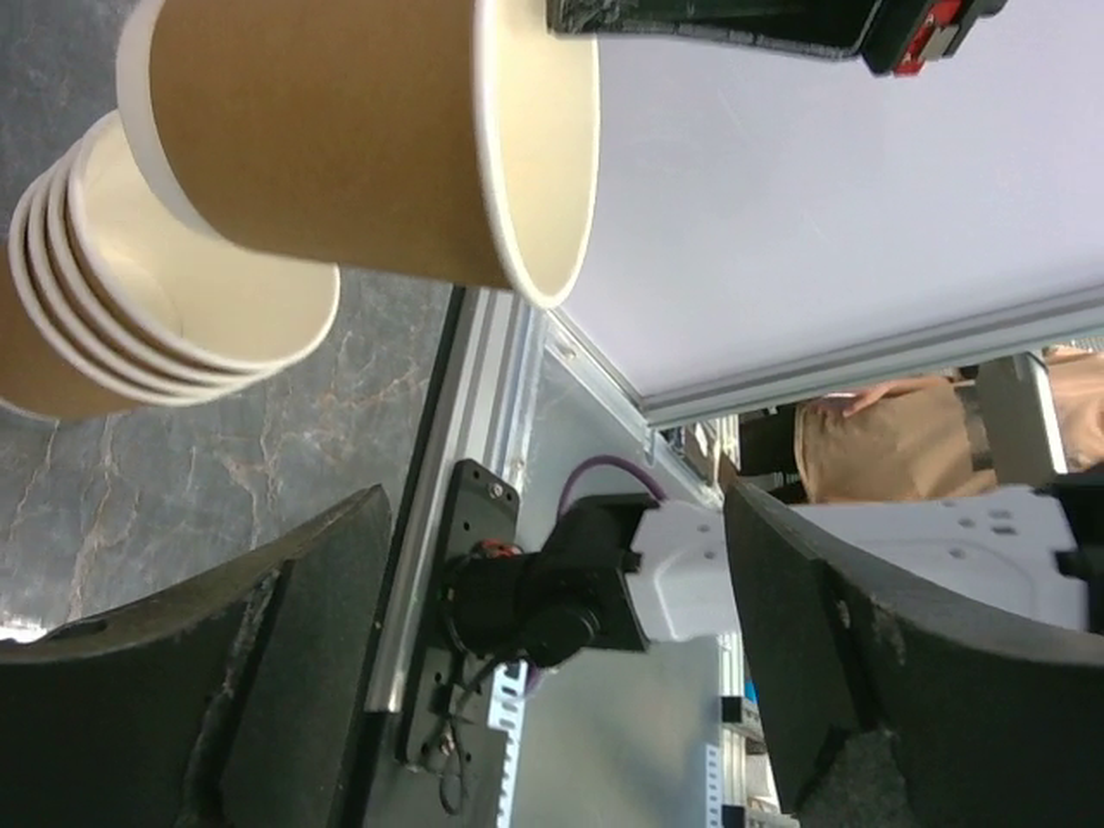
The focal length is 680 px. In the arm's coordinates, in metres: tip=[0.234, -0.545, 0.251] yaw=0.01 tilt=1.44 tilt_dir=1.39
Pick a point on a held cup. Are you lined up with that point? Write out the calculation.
Held cup: at (347, 138)
Where the gripper would land, going straight down: (80, 613)
Gap right in the image ~ -0.065 m, ignoring height (the point only appears right of the landing spot because of the viewpoint)
Gap up in the image ~ 0.052 m
Image right, in the arm's axes = (cos(yaw), sin(yaw)) = (cos(0.01), sin(0.01)) = (1.000, 0.010)
Image up, in the arm's axes = (-sin(yaw), cos(yaw)) = (-0.010, 1.000)
Move = gap right * image right + gap up * image up = -0.065 * (1.000, 0.010) + 0.052 * (-0.010, 1.000) = (-0.066, 0.051) m
New position = tip + move = (0.234, -0.545) + (-0.066, 0.051) = (0.168, -0.494) m
Length of the move = sqrt((-0.066)**2 + 0.051**2) = 0.083 m
Lined up (within 0.02 m)? 0.083 >= 0.02, so no
